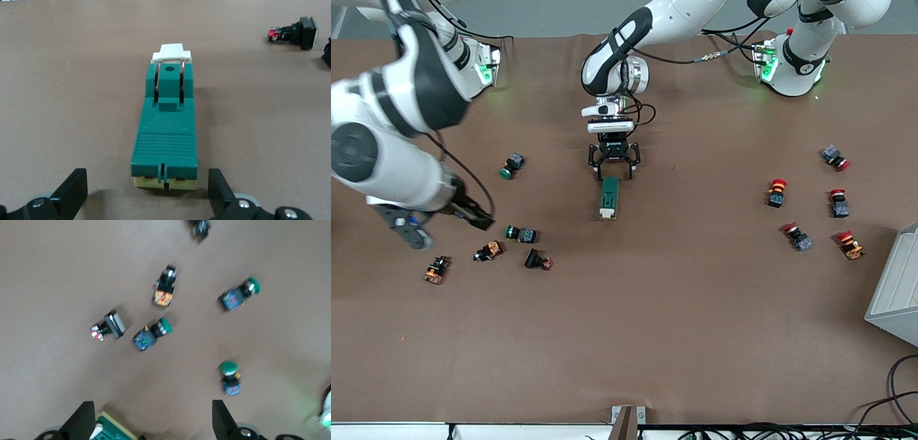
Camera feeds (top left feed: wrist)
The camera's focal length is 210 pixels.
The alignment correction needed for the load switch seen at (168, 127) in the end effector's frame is 1.6 centimetres right and 4.4 centimetres up.
